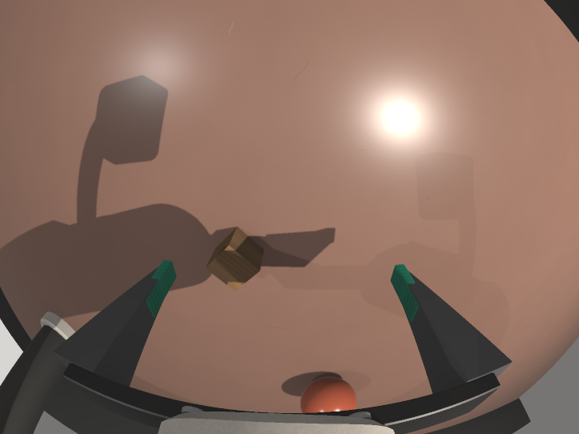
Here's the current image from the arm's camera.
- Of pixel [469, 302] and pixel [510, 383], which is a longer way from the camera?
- pixel [510, 383]
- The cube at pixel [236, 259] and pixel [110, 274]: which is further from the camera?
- pixel [110, 274]
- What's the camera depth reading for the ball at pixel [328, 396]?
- 8 inches
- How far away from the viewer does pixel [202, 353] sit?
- 9 inches
